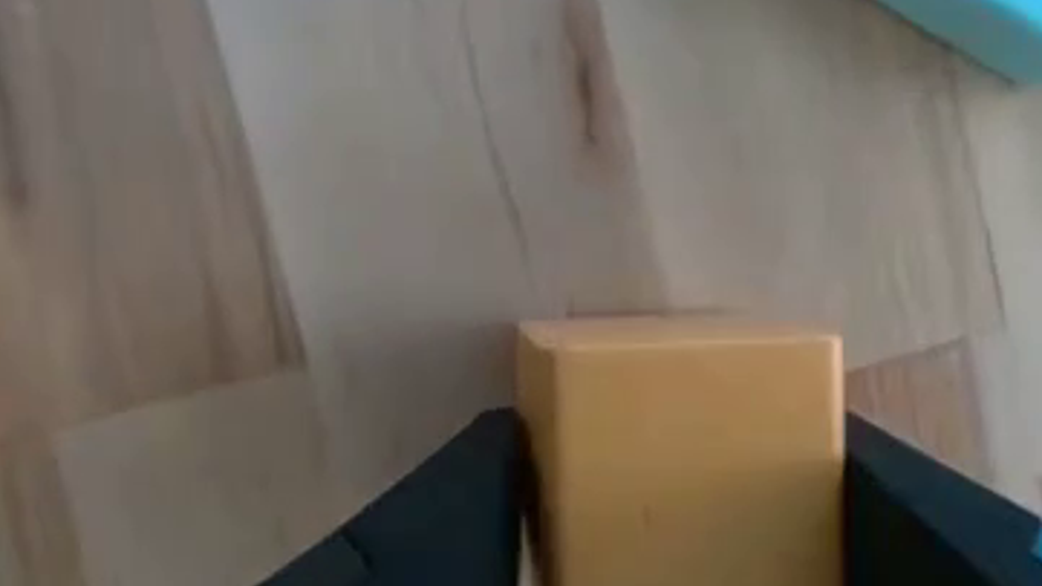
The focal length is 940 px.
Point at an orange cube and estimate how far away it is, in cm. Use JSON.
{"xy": [679, 483], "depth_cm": 8.8}
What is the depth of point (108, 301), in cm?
10.6
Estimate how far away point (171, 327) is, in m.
0.107
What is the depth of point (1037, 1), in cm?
10.6
